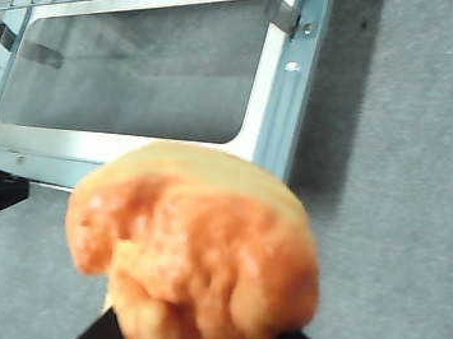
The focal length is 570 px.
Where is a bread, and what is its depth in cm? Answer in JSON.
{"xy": [198, 246], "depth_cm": 8.8}
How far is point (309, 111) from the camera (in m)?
0.330
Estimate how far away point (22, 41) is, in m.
0.459
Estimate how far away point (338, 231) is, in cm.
29.8
